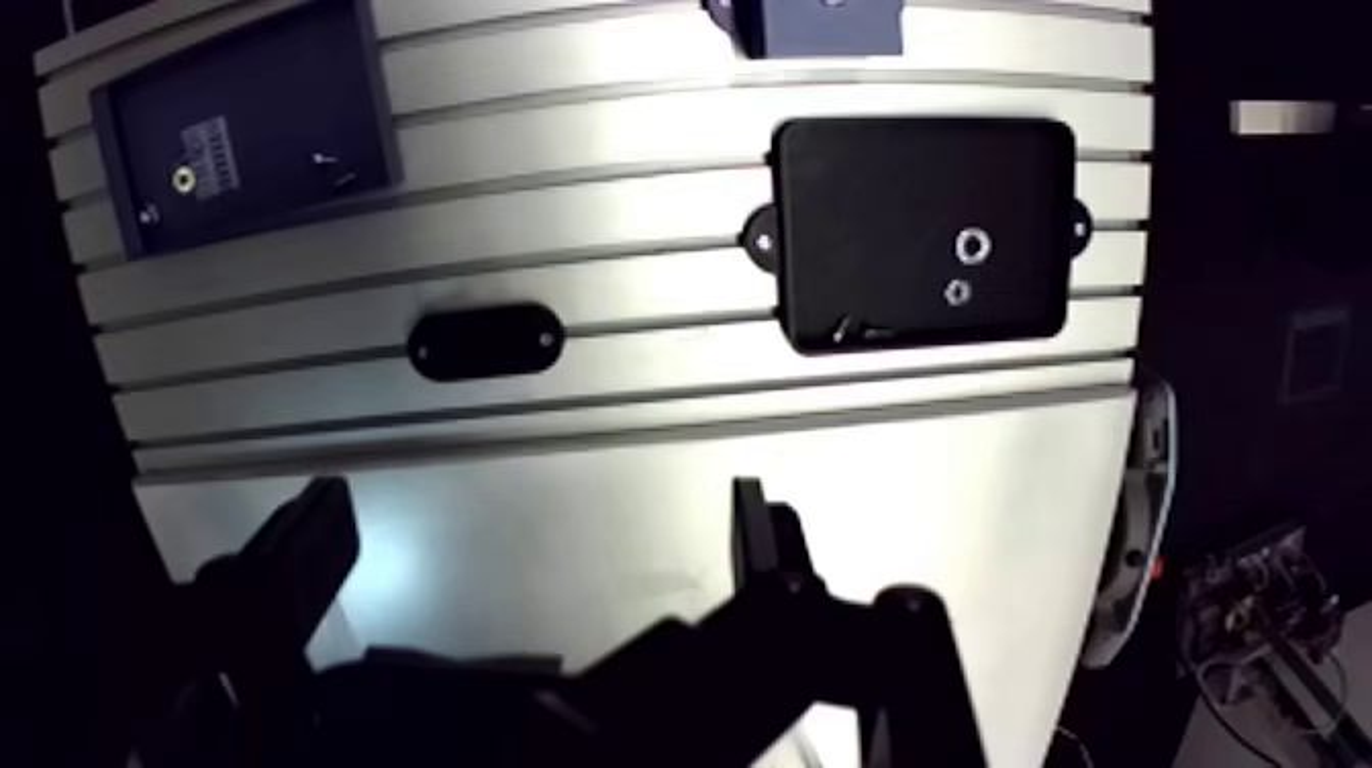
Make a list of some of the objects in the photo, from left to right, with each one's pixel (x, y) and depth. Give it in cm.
- silver metal nut: [184, 180]; 43.4 cm
- black plastic tray: [274, 121]; 42.6 cm
- black oval plastic part: [476, 344]; 48.6 cm
- silver metal nut: [972, 246]; 48.2 cm

